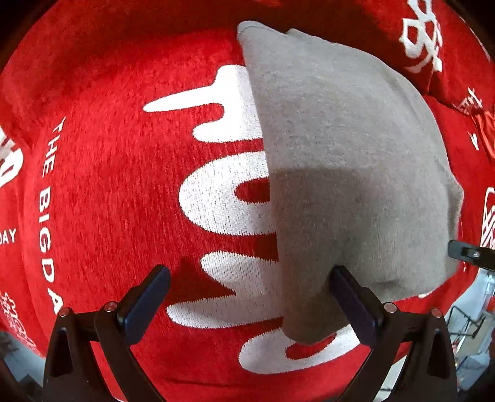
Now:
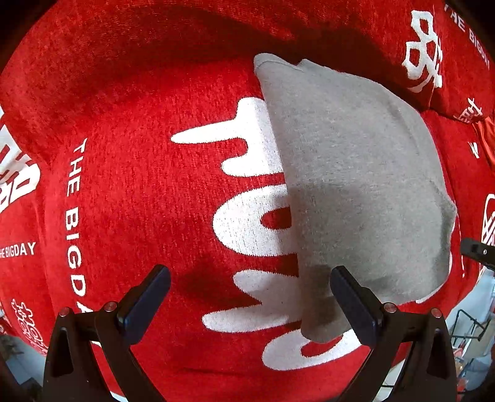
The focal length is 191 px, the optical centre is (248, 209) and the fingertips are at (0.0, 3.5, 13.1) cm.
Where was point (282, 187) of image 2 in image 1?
[262, 154]
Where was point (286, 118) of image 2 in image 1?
[271, 84]
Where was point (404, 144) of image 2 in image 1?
[406, 119]
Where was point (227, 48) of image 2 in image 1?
[208, 17]
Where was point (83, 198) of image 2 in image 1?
[56, 177]
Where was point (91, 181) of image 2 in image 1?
[63, 159]
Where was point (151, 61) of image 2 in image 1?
[131, 33]
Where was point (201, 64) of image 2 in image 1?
[181, 35]
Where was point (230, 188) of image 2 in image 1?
[201, 155]
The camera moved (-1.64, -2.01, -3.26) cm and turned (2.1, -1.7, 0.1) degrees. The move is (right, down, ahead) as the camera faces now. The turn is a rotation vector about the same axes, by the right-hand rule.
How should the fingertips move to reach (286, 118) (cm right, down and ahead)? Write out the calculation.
In image 1: (271, 84)
Lens distortion: too large to triangulate
Depth ≈ 18.2 cm
Right of the camera ≈ 4.0 cm
Down from the camera ≈ -9.6 cm
Offset = (right, down, depth) - fingertips = (4.0, -9.6, 18.2) - (0.0, 3.5, 13.1) = (4.0, -13.1, 5.1) cm
Between the fingers? no
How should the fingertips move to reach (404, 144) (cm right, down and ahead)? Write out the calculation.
In image 1: (406, 119)
Lens distortion: too large to triangulate
Depth ≈ 16.6 cm
Right of the camera ≈ 19.2 cm
Down from the camera ≈ -8.0 cm
Offset = (right, down, depth) - fingertips = (19.2, -8.0, 16.6) - (0.0, 3.5, 13.1) = (19.2, -11.5, 3.5) cm
Between the fingers? no
